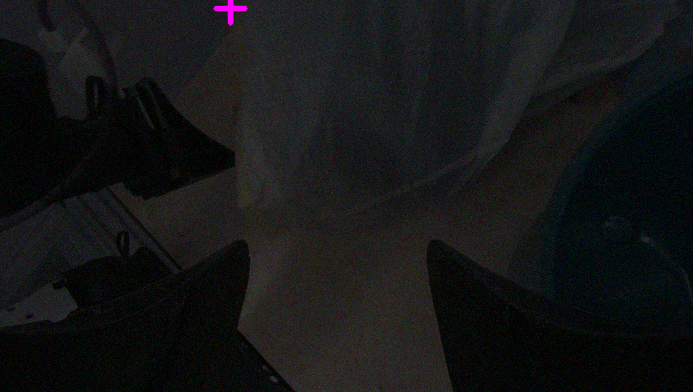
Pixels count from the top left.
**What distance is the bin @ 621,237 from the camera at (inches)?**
15.5

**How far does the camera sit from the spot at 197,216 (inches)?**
21.7

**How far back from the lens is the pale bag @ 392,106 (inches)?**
12.0

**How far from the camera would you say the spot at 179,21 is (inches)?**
23.7

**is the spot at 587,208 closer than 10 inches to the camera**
no

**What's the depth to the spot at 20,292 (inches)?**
23.7

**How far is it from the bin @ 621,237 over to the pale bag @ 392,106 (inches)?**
12.2

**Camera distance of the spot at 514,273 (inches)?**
15.0

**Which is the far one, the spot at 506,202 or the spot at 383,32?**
spot at 506,202

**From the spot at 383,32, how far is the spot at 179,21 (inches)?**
18.8

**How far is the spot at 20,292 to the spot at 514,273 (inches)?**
30.7

